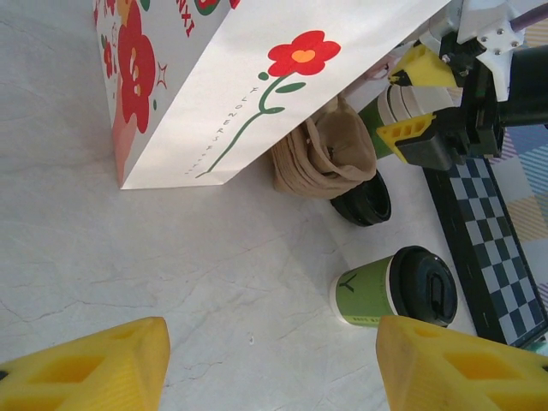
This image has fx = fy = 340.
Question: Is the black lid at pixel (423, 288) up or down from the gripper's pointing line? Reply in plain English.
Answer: Shift down.

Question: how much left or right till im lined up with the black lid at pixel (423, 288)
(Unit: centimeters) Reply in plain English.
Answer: Just about 14.4 cm to the right.

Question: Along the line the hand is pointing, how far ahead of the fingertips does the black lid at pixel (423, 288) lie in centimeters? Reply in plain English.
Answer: Around 17.9 cm to go.

